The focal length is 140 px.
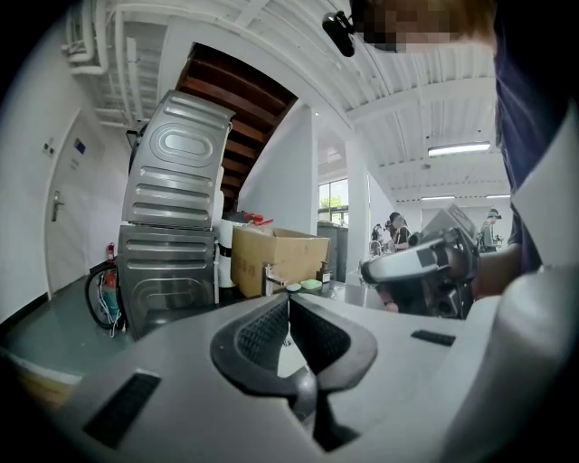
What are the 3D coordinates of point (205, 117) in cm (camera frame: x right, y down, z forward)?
(-50.7, -69.1, 61.1)

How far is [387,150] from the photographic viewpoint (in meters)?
2.118

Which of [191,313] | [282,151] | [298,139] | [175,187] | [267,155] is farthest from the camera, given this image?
[267,155]

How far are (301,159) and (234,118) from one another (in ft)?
3.234

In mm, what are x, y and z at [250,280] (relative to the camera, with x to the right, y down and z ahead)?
(-235, 308, 782)

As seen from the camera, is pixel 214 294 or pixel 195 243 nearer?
pixel 195 243

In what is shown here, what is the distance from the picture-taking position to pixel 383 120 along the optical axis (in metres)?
1.448

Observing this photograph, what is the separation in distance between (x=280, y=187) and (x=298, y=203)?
372 millimetres

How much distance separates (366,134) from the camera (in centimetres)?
181.2

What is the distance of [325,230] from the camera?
1.501 m

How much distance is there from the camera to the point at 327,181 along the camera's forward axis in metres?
6.035

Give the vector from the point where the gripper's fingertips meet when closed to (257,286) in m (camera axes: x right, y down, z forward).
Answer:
(-0.185, 0.263, 0.615)

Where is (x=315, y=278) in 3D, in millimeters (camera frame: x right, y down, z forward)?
(181, 330, 896)

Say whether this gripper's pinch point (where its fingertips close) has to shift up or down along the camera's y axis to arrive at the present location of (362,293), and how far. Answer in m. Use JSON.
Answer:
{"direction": "down", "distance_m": 0.298}

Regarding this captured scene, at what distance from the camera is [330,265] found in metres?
1.596

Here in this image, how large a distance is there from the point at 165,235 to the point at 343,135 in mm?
2263

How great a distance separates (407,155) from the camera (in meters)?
2.064

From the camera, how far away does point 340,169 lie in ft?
17.408

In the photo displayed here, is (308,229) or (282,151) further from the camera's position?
(282,151)

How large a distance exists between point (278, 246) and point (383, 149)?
2.900m

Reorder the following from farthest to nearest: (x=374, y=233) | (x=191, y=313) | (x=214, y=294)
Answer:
(x=374, y=233) > (x=214, y=294) > (x=191, y=313)

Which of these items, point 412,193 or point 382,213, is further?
point 382,213

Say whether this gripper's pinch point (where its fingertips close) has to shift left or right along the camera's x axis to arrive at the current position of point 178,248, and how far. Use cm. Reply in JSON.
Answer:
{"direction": "left", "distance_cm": 57.3}

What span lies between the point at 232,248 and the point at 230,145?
1368 mm

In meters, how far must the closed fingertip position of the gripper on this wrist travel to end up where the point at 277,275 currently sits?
0.607

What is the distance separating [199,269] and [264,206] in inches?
49.53

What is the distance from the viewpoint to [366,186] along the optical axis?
1.694 m
